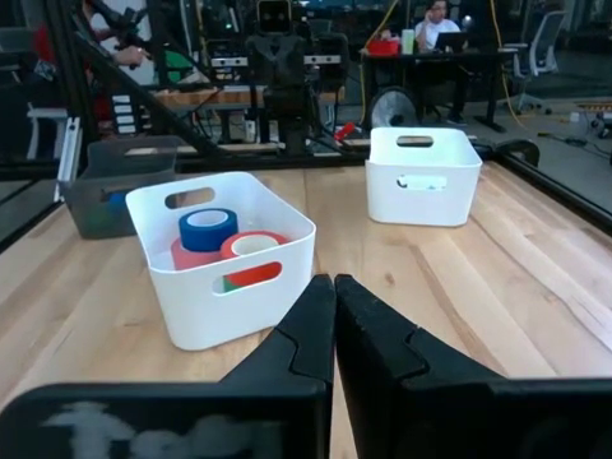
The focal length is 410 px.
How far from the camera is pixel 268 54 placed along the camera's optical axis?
1.700 feet

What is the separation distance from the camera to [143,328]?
359mm

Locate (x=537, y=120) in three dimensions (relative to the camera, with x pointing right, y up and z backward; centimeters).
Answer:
(254.5, 120.0, -455.5)

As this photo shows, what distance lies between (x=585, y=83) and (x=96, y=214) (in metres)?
5.516

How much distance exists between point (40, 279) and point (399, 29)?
4076mm

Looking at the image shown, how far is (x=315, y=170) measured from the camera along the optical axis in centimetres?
73.4

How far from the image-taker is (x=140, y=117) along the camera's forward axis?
77.4 cm

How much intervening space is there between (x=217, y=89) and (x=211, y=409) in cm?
178.9

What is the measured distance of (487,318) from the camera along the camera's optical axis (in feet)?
1.184

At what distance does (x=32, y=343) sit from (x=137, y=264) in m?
0.135

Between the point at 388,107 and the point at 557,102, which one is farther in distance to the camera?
the point at 557,102

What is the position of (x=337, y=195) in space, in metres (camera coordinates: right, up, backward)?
(0.047, 0.051, -0.626)

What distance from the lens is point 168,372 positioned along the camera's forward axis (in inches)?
12.25

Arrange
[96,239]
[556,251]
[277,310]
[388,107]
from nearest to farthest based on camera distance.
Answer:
[277,310], [556,251], [96,239], [388,107]

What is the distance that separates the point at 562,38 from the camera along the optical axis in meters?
4.488

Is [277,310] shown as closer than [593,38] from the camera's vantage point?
Yes

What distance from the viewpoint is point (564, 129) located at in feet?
13.770

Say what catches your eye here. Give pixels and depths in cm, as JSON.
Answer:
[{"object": "white bin", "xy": [214, 313], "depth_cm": 31.8}]
